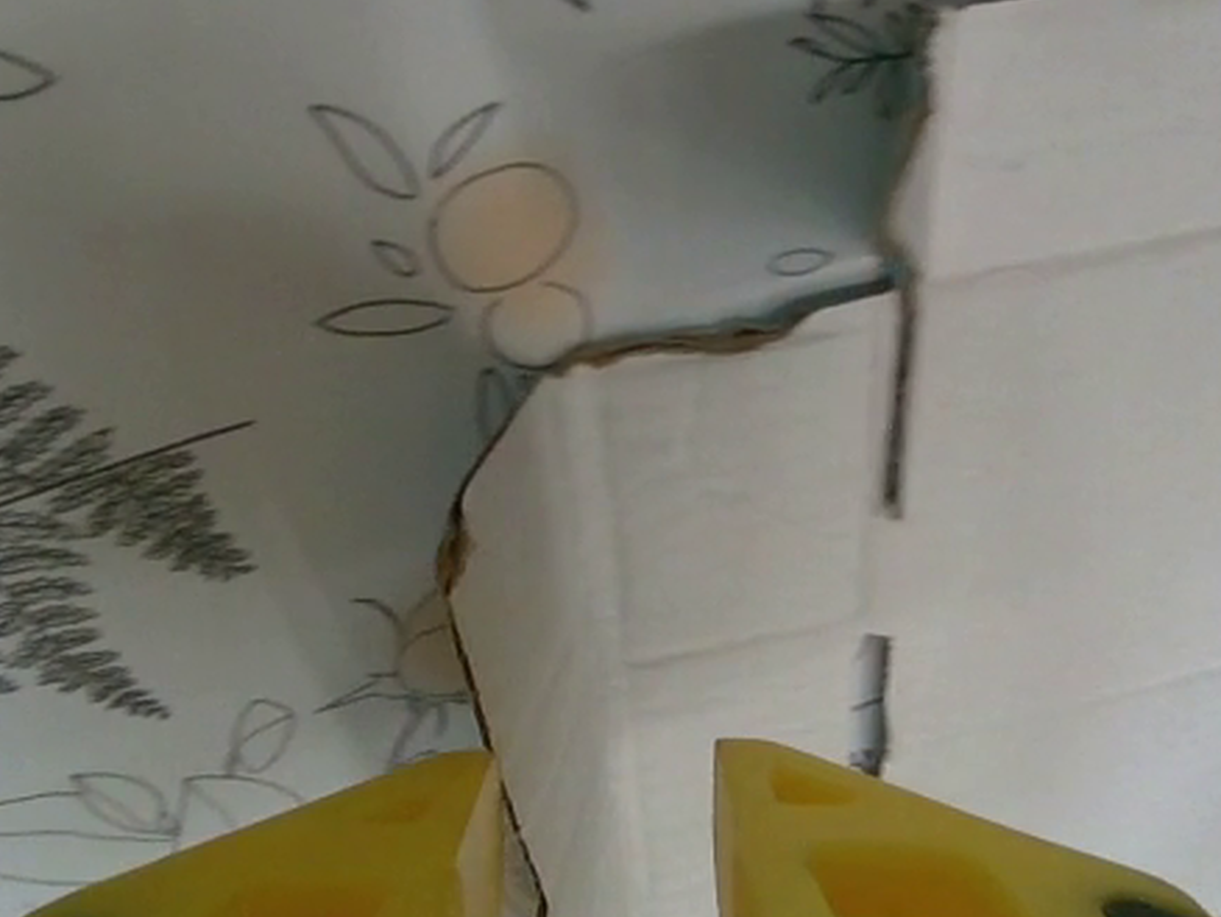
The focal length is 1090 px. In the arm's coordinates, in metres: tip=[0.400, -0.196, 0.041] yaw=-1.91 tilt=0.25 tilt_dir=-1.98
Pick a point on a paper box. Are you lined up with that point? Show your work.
Paper box: at (1163, 578)
Where the gripper would land: (541, 622)
Gap right in the image ≈ 0.080 m
Gap up in the image ≈ -0.010 m (measured parallel to the ground, though from here the point appears above the landing spot)
Image right, in the arm's axes = (cos(yaw), sin(yaw)) = (cos(-1.91), sin(-1.91)) = (-0.333, -0.943)
Image up, in the arm's axes = (-sin(yaw), cos(yaw)) = (0.943, -0.333)
Move = gap right × image right + gap up × image up = 0.080 × (-0.333, -0.943) + (-0.010) × (0.943, -0.333) = (-0.036, -0.072) m
New position = tip + move = (0.400, -0.196) + (-0.036, -0.072) = (0.364, -0.268) m
Distance to move = √((-0.036)² + (-0.072)²) = 0.080 m
Lined up (within 0.02 m)? 0.080 ≥ 0.02, so no
